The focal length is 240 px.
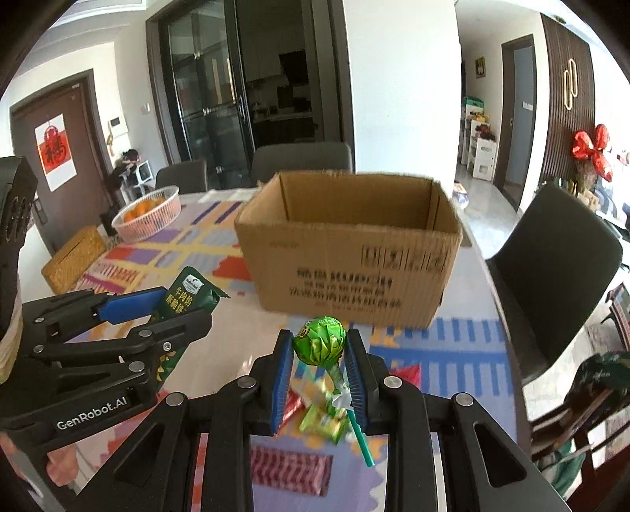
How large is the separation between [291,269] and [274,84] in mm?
3815

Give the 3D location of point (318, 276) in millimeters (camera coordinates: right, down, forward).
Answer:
(0, 6, 262)

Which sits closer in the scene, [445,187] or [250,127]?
[445,187]

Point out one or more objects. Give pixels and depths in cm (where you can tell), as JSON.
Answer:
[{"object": "woven box", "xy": [73, 258]}, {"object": "green lollipop", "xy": [320, 345], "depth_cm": 10.2}, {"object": "packet", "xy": [185, 295], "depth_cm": 13.7}, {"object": "checked purple wrapper", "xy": [289, 471], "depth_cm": 17.1}]

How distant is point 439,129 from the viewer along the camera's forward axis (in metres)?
1.035

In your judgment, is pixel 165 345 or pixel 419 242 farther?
pixel 419 242

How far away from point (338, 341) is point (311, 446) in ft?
0.563

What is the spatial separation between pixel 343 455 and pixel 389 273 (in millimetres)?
190

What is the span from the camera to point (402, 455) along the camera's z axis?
4.5 centimetres

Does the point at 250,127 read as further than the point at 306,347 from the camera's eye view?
Yes

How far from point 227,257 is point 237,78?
1497 millimetres

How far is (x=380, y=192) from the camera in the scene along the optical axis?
322 mm

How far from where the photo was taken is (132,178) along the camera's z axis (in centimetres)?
159.5

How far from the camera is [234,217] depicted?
1.947 feet

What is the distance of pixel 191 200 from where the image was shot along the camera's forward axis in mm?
757

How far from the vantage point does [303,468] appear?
0.569ft

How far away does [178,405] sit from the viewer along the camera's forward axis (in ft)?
0.200

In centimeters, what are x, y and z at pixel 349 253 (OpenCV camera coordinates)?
(2.9, -1.7, 22.9)
